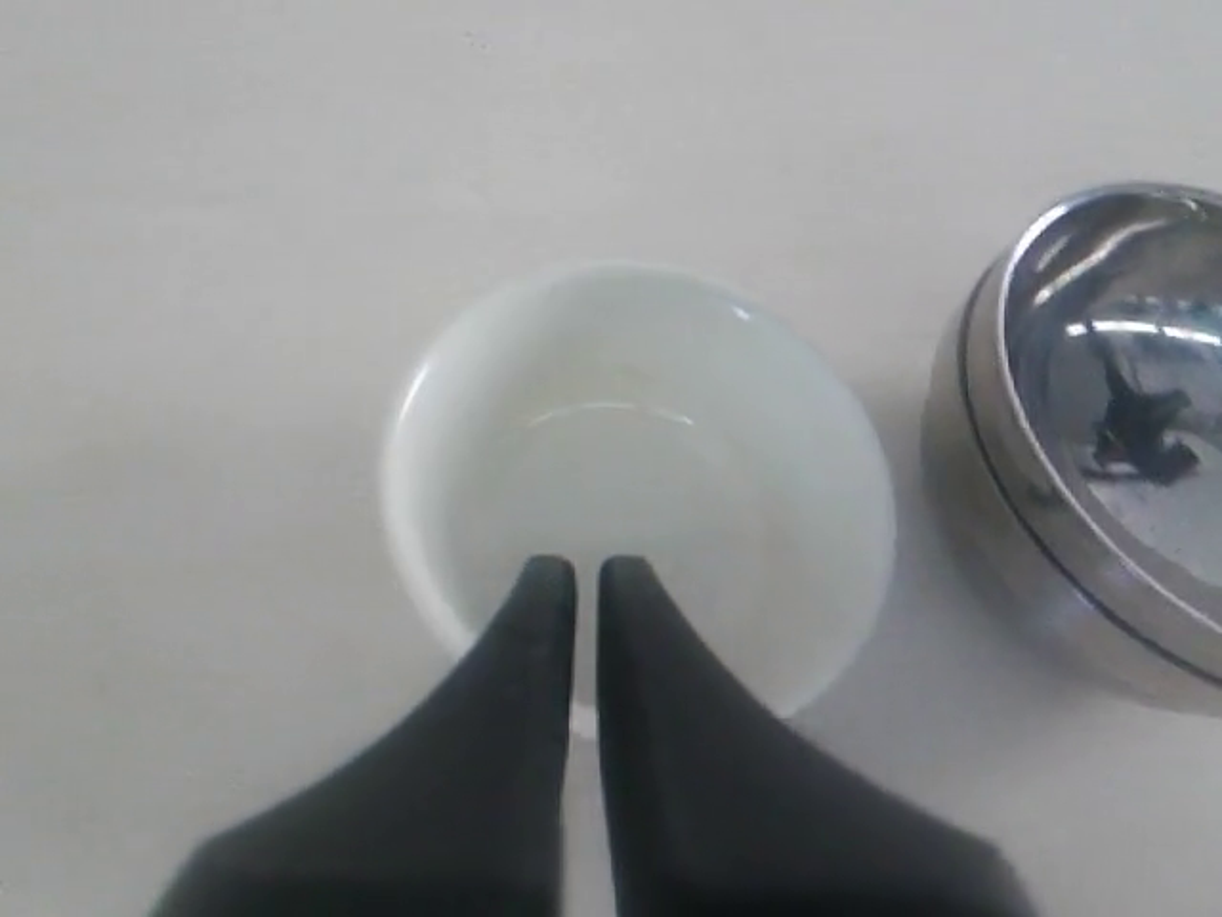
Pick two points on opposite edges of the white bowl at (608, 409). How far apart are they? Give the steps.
True size: about 12.6 cm
Edges: (387, 522), (886, 468)
Size in pixels = sqrt((886 - 387)^2 + (522 - 468)^2) = 502 px
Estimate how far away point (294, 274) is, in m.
0.315
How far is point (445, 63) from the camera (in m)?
0.381
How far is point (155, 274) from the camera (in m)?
0.312
